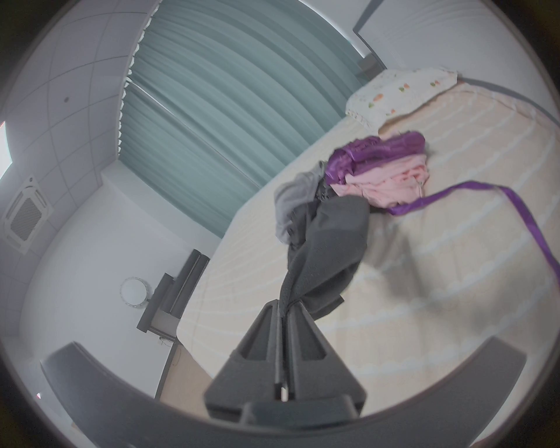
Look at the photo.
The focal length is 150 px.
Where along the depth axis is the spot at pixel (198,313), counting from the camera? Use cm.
74.4 cm
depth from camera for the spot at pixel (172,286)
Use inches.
79.0 in
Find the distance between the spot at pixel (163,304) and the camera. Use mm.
1811 mm
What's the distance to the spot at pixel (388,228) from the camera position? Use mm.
255 mm
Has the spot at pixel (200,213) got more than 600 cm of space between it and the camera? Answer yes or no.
no
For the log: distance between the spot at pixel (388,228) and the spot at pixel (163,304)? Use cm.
282.9 cm
